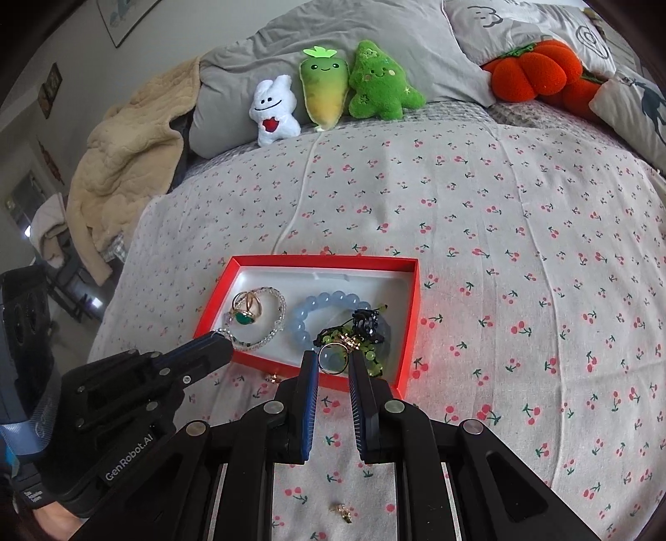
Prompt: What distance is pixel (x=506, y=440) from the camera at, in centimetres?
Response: 12.5 cm

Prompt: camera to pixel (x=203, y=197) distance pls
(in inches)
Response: 17.4 in

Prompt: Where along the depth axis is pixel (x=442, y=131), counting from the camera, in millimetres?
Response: 305 mm

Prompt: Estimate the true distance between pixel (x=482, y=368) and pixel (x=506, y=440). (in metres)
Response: 0.059 m

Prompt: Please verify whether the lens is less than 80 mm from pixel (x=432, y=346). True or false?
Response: False

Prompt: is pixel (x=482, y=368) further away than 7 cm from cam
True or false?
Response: True

